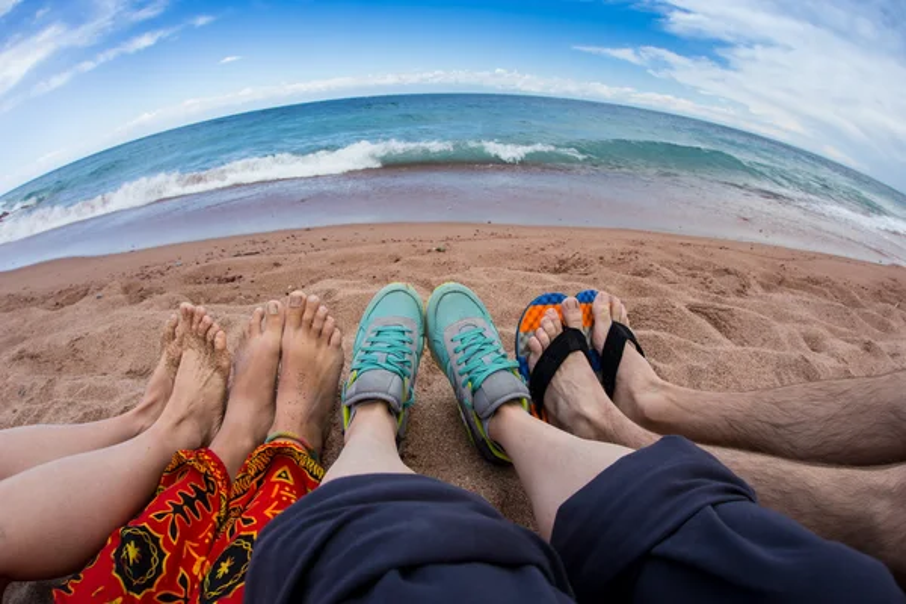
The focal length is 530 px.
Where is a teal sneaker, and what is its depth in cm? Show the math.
Location: (473, 363)
Opposite edges: (446, 284), (508, 462)
Size in the image = √((508 − 446)² + (462 − 284)²) = 188 px
Actual size ≈ 22.0 cm
Distance from the camera = focal length × actual size / size in the image = 530 × 22.0 / 188 = 62.0 cm
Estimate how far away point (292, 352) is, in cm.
66.5
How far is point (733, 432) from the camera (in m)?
0.487
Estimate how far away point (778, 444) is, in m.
0.464
